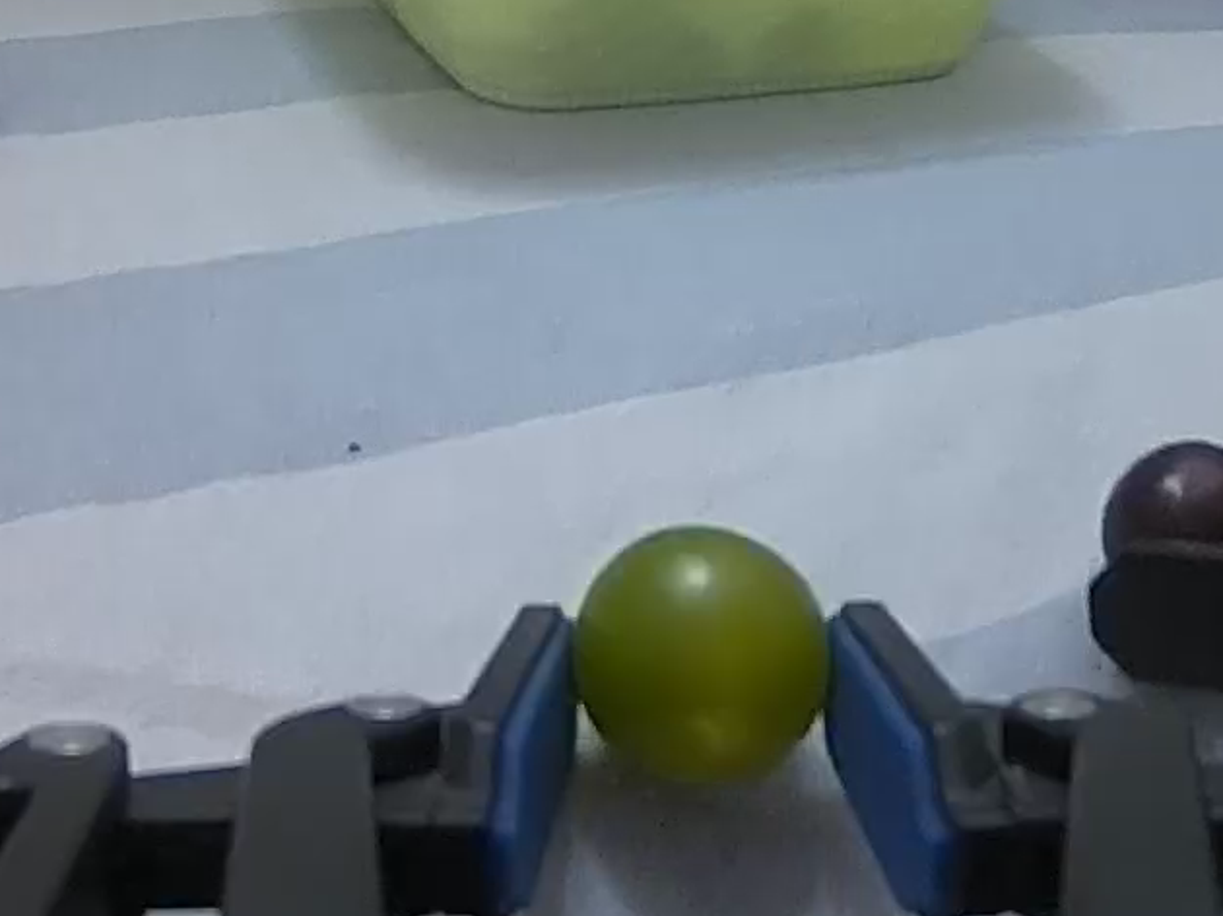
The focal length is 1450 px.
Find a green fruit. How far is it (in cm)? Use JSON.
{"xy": [701, 654], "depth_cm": 13.9}
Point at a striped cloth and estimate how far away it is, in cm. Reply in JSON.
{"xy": [299, 330], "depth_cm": 22.5}
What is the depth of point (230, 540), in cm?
18.1
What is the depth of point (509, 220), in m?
0.266
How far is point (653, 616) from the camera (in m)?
0.141
